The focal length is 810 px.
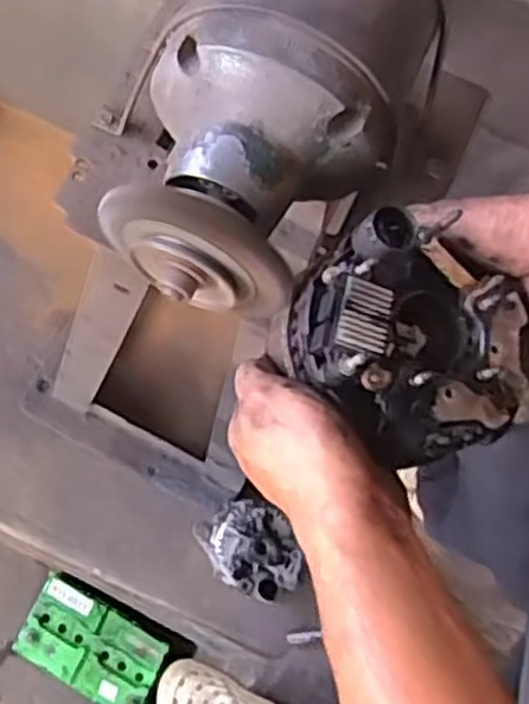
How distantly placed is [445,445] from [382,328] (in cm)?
6.8

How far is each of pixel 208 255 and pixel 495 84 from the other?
2.485ft

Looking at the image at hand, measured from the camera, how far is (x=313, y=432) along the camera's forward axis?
0.45 metres

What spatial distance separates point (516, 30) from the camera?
1.09m

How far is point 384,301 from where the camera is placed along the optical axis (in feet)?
1.50

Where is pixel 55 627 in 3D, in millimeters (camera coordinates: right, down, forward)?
(-455, 575, 1806)

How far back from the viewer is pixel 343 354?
1.473 feet

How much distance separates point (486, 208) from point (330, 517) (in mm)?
198

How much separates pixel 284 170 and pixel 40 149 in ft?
3.61

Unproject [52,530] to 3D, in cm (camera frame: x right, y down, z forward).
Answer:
(-33.4, 27.1, 129.2)

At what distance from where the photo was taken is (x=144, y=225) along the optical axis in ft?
1.54

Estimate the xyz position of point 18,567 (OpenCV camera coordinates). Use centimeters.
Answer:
(-60.6, 51.2, 202.2)

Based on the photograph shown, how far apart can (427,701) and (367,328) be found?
0.560 feet

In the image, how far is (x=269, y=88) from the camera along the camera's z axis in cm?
46.9

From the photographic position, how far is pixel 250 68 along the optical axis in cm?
46.5

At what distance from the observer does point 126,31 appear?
3.622ft

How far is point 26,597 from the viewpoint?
2.02m
